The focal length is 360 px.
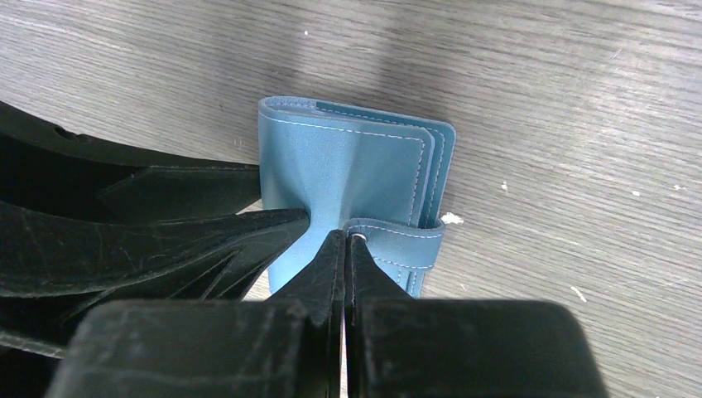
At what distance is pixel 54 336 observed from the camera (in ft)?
0.261

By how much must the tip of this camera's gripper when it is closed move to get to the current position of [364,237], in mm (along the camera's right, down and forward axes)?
(8, -1, 2)

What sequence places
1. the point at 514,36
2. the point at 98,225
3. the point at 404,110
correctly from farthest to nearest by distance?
the point at 404,110 > the point at 514,36 > the point at 98,225

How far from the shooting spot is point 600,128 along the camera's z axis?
4.89 inches

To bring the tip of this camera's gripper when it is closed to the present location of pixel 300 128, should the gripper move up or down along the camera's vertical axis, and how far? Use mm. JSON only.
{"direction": "up", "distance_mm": 45}

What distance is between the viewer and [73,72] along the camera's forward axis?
0.606 feet

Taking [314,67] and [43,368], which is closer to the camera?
[43,368]

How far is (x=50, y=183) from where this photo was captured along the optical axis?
0.105 meters

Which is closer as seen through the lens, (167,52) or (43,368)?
(43,368)

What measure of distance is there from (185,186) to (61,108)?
0.412 feet

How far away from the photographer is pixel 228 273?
0.445ft

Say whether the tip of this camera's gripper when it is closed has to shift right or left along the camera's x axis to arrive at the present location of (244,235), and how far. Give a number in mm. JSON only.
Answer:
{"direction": "left", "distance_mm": 36}

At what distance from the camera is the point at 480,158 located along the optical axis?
14.2cm

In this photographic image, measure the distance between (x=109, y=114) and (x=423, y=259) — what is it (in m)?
0.180

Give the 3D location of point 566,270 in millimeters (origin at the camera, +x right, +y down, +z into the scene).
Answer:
(92, 30, 153)

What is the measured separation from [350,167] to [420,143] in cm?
2.9

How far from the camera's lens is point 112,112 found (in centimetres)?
19.0

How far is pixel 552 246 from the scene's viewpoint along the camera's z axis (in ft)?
0.492

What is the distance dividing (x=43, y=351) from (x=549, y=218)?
16.3cm

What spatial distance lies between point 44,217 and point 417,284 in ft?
0.429

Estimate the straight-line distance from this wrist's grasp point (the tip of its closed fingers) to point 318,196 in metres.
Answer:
0.022

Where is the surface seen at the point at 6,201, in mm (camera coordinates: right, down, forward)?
(-98, 0, 100)

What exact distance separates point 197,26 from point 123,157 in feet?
0.225

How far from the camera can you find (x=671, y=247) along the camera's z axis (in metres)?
0.135

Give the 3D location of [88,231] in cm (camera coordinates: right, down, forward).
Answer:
(-6.5, 0.8, 8.7)

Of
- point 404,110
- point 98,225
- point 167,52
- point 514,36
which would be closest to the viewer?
point 98,225

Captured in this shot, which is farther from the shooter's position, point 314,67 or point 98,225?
point 314,67
